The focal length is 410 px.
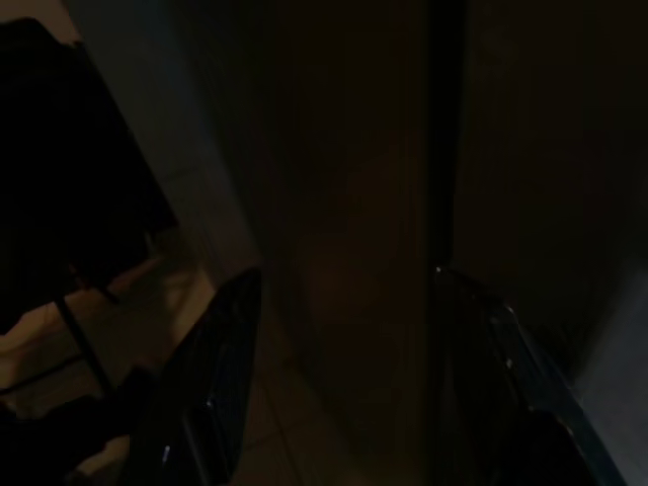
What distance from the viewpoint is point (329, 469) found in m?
0.820

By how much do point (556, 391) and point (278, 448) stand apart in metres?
0.892

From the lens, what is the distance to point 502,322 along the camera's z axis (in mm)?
83

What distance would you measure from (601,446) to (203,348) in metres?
0.070

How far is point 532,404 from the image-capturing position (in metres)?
0.068

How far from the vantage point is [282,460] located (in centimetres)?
83.8

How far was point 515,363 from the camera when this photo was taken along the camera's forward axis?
7.4cm

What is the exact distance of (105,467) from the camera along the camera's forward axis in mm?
874

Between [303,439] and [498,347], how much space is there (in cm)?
88.1

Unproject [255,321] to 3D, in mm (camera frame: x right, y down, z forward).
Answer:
(-18, 20, 104)

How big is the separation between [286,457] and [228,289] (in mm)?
860

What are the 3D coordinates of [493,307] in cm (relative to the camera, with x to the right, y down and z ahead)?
(3.6, 1.4, 8.8)

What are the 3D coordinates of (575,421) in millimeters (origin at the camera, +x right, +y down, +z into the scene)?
(40, 30, 67)

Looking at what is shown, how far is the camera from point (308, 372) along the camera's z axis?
0.822m

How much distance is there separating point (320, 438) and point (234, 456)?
86.1cm

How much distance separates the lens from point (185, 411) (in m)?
0.068

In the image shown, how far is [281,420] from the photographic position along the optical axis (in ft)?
2.910
